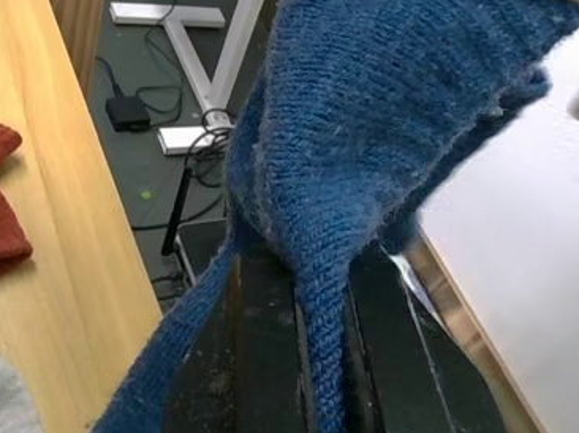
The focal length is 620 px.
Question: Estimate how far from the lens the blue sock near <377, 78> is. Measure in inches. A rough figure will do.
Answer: Approximately 3 inches.

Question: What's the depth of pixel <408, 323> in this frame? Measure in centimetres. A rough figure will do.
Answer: Depth: 7 centimetres.

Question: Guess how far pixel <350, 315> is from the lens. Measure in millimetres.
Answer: 74 millimetres.

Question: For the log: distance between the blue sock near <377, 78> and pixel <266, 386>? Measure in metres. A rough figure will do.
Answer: Approximately 0.04 metres.

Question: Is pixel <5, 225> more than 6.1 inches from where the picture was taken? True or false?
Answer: True

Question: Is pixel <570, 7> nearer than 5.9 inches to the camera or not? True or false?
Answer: True

